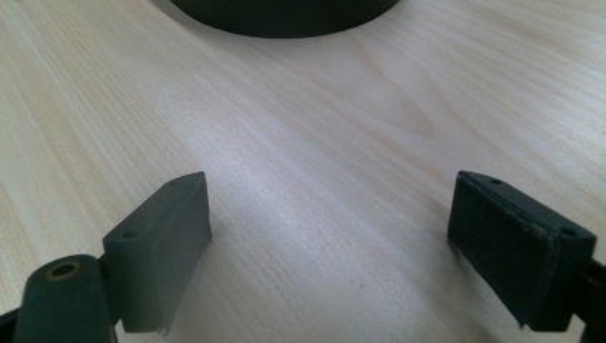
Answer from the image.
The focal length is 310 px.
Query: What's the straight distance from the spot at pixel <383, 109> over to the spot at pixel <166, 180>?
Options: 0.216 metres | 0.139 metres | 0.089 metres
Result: 0.089 metres
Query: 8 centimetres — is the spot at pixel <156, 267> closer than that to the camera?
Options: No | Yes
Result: Yes
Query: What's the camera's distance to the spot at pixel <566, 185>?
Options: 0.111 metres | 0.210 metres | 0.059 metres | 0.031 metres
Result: 0.111 metres
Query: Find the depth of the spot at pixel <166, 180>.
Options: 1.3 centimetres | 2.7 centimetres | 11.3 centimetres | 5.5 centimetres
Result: 11.3 centimetres
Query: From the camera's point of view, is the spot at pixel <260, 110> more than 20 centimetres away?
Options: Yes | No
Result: No
